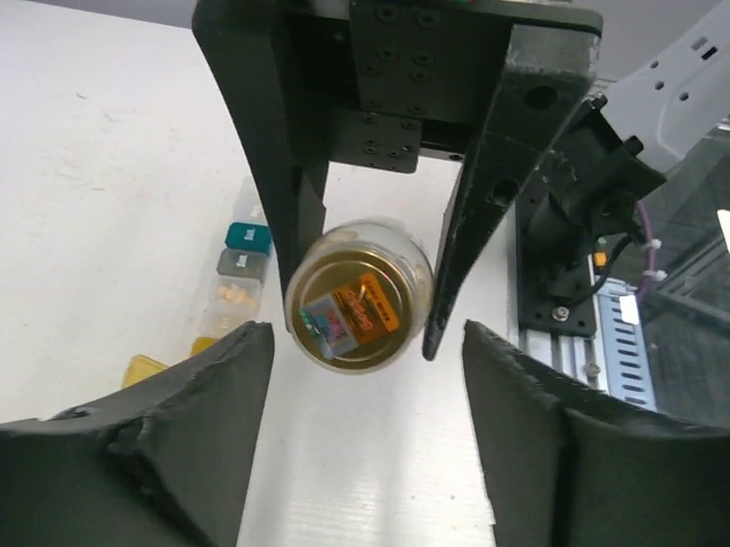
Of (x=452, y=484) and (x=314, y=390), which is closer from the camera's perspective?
(x=452, y=484)

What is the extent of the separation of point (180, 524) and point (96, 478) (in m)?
0.031

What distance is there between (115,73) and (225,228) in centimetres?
27.7

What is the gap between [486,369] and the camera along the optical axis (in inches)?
4.62

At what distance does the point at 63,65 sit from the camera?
1.742ft

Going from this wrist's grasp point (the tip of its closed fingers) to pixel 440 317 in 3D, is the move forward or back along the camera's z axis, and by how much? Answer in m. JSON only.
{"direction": "forward", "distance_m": 0.020}

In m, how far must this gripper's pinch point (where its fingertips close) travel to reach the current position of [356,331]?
0.015

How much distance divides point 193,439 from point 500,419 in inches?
2.66

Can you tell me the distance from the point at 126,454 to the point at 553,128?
11.8cm

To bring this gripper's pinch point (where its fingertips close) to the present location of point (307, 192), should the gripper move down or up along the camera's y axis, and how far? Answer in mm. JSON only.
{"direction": "up", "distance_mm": 49}

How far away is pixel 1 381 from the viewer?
1.115ft

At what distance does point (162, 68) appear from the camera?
0.543 meters

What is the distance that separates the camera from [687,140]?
301mm

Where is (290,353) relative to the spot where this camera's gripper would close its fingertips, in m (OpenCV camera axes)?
(-0.062, 0.045, 0.221)

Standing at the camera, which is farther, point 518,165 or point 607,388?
point 607,388

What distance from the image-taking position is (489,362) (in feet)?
0.372

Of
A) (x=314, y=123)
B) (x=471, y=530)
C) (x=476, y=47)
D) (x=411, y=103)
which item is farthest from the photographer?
(x=471, y=530)

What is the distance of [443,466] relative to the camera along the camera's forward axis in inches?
13.19

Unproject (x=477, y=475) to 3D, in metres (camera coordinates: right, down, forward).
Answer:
(0.084, 0.148, 0.333)

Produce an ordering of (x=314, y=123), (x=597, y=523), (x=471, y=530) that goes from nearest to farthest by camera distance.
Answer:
1. (x=597, y=523)
2. (x=314, y=123)
3. (x=471, y=530)

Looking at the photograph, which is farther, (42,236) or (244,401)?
(42,236)

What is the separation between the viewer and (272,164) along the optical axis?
145 mm

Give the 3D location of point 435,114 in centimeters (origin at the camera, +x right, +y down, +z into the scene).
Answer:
(2.3, -5.4, 14.8)

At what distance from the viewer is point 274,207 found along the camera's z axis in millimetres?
155

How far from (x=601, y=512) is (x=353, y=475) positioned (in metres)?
0.291

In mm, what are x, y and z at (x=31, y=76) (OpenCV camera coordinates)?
(-390, -234, 516)

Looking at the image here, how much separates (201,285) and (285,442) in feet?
0.518
